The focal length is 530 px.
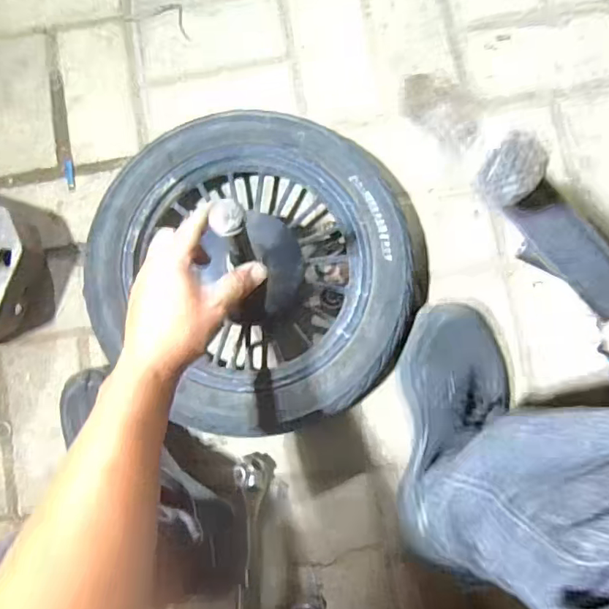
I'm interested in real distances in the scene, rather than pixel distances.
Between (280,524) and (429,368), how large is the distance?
238 mm

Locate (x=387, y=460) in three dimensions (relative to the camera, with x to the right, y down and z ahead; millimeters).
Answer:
(89, 172, 601)

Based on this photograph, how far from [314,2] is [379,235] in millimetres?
331

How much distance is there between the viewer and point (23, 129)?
623mm

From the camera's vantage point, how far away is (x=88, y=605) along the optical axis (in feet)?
0.811

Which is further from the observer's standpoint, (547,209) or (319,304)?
(319,304)

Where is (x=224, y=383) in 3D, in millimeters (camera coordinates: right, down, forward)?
(-85, 83, 551)

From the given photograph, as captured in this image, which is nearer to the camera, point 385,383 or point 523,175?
point 523,175

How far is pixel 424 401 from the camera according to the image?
1.799 feet

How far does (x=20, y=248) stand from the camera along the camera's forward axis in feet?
1.761

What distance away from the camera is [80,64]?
64.3cm

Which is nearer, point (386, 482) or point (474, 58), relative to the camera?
point (386, 482)

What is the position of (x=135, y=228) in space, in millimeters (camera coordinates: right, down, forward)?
(-187, -84, 564)

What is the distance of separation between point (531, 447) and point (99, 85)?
0.616 meters

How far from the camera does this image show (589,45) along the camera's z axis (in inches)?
26.68

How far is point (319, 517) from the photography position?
0.591 m

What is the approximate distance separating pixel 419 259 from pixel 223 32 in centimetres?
37.6

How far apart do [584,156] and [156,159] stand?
0.505m

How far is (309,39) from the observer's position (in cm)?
66.0

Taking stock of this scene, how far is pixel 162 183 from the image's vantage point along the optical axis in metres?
0.569

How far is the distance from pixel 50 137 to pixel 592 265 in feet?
1.988

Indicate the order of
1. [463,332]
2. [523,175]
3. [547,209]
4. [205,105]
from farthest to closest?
[205,105], [463,332], [547,209], [523,175]

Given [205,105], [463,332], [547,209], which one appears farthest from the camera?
[205,105]
